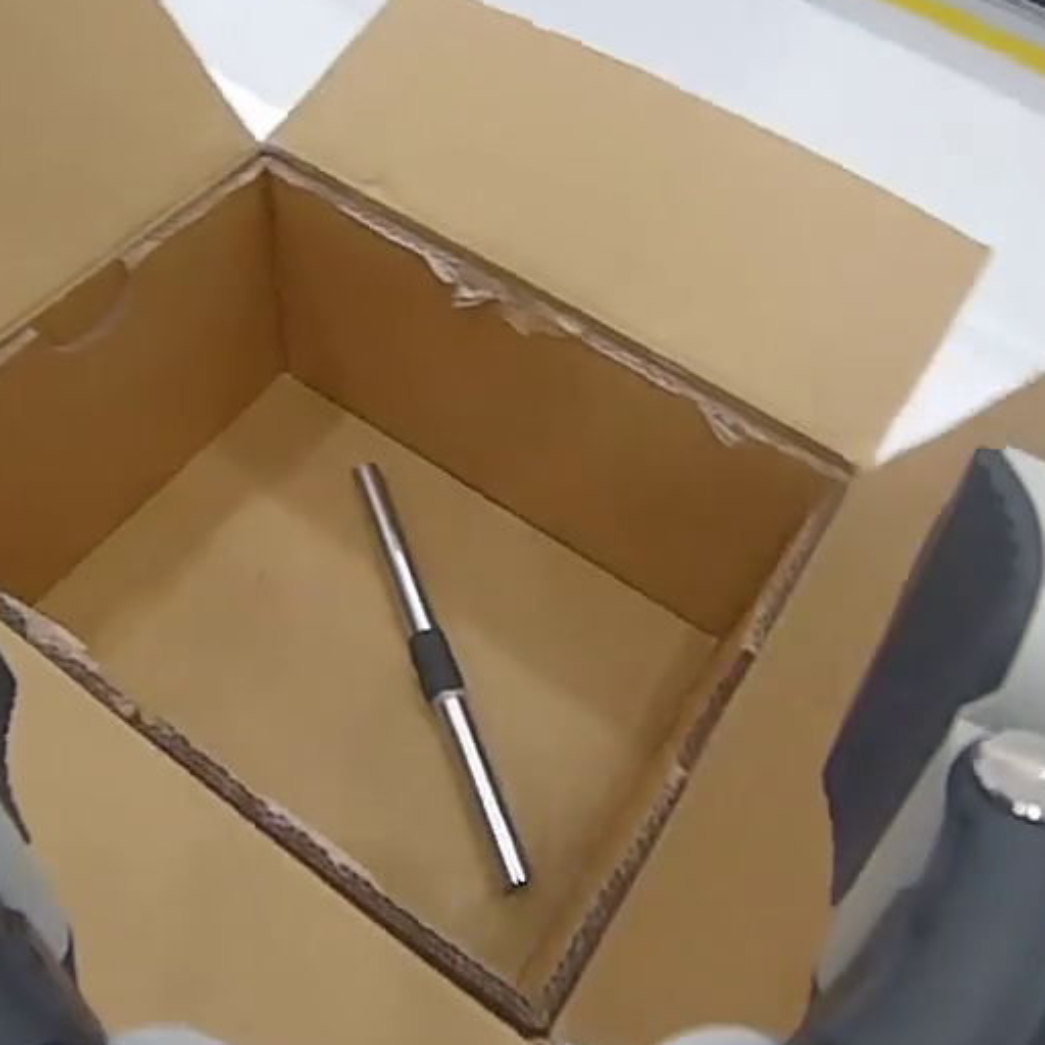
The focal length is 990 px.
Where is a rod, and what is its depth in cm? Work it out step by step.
Position in the image: (429, 652)
Opposite edges: (360, 466), (519, 888)
Apparent size = sqrt((519 - 360)**2 + (888 - 466)**2) = 451 px
True size ~ 21.0 cm
Distance = focal length * true size / apparent size = 990 * 21.0 / 451 = 46.1 cm
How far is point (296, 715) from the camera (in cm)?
45.0
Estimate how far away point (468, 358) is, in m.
0.462
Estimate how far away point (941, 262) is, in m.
0.398
